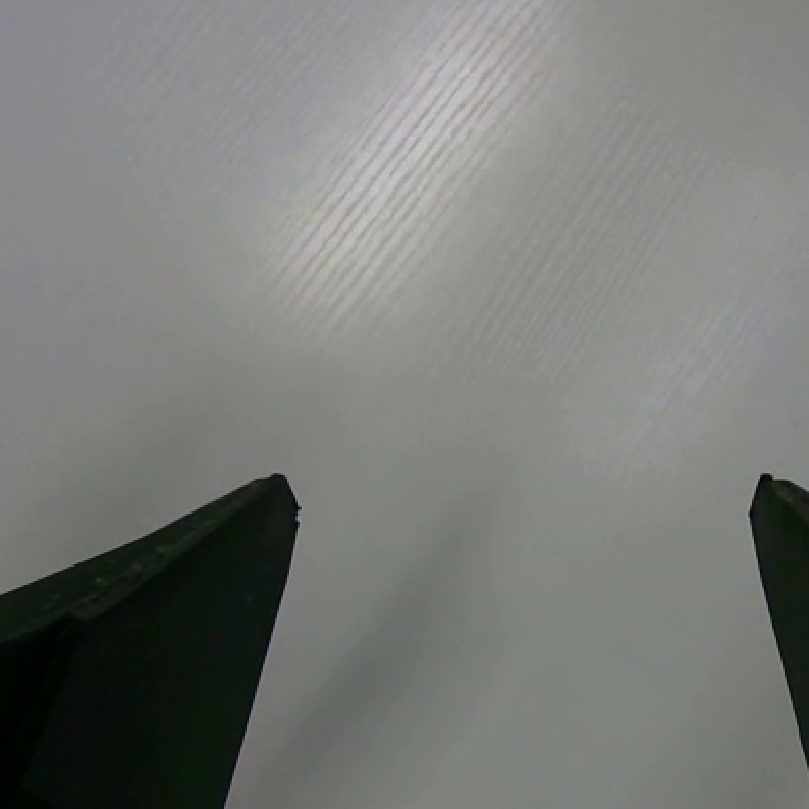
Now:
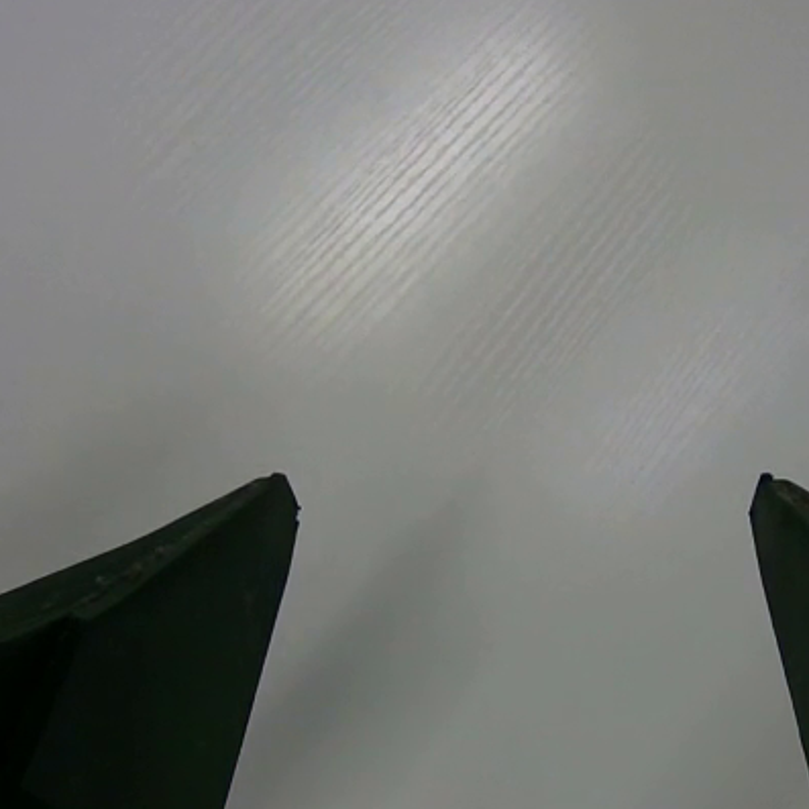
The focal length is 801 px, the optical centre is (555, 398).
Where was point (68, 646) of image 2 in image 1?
on the gripper
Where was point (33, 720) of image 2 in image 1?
on the gripper
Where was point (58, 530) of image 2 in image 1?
hidden
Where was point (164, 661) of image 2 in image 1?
on the gripper
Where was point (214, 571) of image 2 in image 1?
on the gripper
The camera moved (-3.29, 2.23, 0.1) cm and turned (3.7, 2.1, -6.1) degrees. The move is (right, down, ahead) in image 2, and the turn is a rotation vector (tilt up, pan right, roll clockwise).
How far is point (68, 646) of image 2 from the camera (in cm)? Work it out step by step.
Match in image 1: it moves with the camera, so can't triangulate
Depth ≈ 8.2 cm
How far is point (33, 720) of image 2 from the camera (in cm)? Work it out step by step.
Match in image 1: it moves with the camera, so can't triangulate
Depth ≈ 7.7 cm
